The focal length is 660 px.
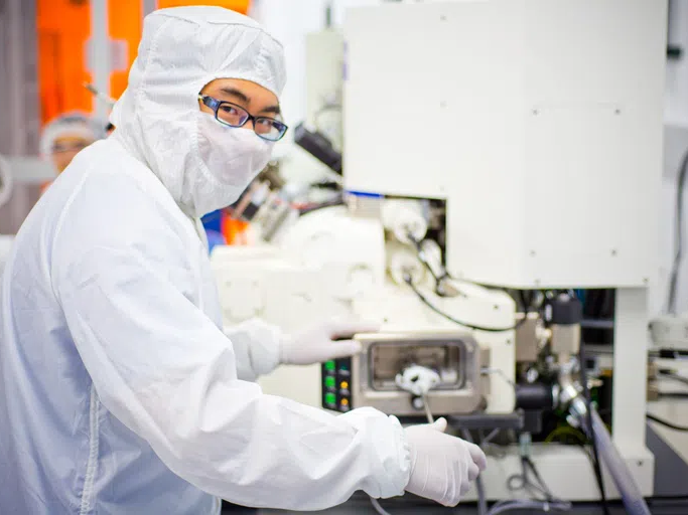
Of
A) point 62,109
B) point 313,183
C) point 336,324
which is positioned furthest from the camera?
point 62,109

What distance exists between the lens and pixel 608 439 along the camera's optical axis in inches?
53.4

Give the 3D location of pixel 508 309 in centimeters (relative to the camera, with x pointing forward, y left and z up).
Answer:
(138, -35, -11)

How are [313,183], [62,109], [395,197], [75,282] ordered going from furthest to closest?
1. [62,109]
2. [313,183]
3. [395,197]
4. [75,282]

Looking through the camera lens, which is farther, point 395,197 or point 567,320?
point 395,197

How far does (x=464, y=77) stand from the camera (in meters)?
1.47

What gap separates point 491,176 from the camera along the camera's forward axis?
143 cm

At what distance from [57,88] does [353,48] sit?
8.75 ft

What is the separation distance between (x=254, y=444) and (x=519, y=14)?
3.41ft

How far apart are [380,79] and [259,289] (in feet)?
1.96

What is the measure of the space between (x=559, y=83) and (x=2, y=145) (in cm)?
333

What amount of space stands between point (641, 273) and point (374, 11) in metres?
0.89

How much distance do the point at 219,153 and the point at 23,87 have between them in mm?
3291

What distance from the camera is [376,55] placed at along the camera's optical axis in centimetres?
164

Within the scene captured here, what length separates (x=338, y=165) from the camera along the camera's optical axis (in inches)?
83.9

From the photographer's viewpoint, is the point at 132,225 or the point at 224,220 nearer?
the point at 132,225

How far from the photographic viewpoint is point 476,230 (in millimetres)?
1470

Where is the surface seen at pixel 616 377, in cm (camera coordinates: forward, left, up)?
(147, -61, -27)

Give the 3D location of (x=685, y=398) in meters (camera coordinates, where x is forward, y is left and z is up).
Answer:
(1.89, -0.99, -0.41)

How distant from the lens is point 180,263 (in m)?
0.86

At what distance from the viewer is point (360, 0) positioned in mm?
3206

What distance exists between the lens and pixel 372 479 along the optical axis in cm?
82

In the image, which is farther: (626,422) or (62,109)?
(62,109)
